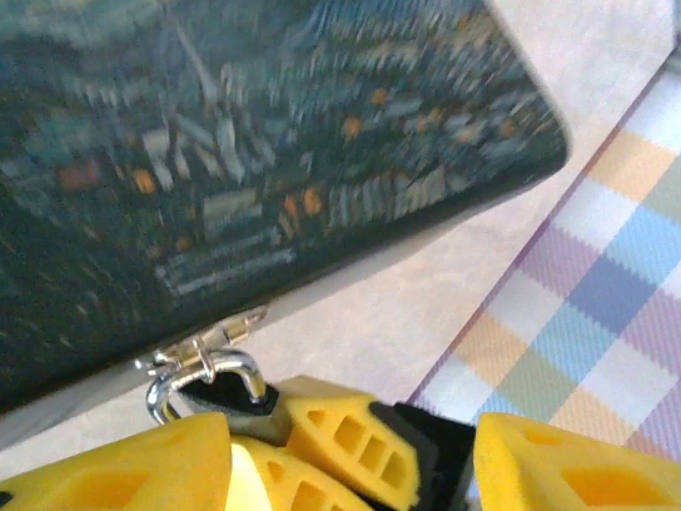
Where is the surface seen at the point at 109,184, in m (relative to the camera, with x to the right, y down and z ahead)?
(-0.040, -0.012, 0.085)

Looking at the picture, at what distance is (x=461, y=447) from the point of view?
19.2 cm

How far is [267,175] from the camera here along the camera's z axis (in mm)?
100

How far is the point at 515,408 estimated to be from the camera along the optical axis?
740mm

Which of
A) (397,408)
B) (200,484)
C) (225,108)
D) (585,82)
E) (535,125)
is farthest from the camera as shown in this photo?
(585,82)

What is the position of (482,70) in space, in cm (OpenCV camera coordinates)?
(4.0, -5.1, 13.5)

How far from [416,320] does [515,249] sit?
0.636ft

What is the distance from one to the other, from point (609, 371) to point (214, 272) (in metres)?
0.73

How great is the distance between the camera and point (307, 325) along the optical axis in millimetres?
466

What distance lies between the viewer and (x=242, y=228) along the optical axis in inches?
3.70

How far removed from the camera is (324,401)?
0.514 feet

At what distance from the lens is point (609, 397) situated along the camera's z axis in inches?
26.57

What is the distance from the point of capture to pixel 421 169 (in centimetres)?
11.9

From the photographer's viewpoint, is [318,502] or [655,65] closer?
[318,502]

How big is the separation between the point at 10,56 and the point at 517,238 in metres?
0.67

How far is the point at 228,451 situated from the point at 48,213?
0.05m

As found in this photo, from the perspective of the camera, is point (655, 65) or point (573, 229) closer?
point (655, 65)
